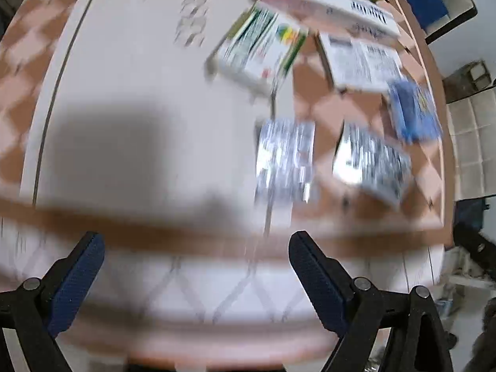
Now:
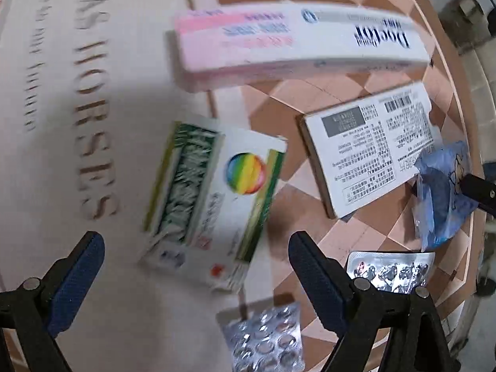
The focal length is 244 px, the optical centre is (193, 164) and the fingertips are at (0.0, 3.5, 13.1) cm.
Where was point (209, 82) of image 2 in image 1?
[272, 0]
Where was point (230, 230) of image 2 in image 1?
[275, 55]
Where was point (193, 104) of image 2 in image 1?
[263, 4]
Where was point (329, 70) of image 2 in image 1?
[335, 20]
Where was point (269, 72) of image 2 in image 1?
[302, 6]
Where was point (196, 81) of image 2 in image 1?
out of view
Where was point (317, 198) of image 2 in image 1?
[322, 75]
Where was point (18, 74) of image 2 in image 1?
out of view
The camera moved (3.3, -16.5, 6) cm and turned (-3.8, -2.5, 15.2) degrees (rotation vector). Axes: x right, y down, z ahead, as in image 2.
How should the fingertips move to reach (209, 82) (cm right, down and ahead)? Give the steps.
Same point in image 1: (272, 0)
Lens distortion: too large to triangulate
Depth ≈ 14.1 cm
Right of the camera ≈ 1.0 cm
Down from the camera ≈ -4.9 cm
From the fingertips = (right, down, depth) - fingertips = (1.0, -4.9, 14.1) - (0.0, 3.5, 13.1) = (1.0, -8.4, 1.0) cm
Between the fingers? no
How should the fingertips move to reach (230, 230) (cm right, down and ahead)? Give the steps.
Same point in image 1: (275, 55)
Lens distortion: too large to triangulate
Depth ≈ 14.2 cm
Right of the camera ≈ 2.2 cm
Down from the camera ≈ 4.0 cm
From the fingertips = (right, down, depth) - fingertips = (2.2, 4.0, 14.2) - (0.0, 3.5, 13.1) = (2.2, 0.5, 1.1) cm
Between the fingers? maybe
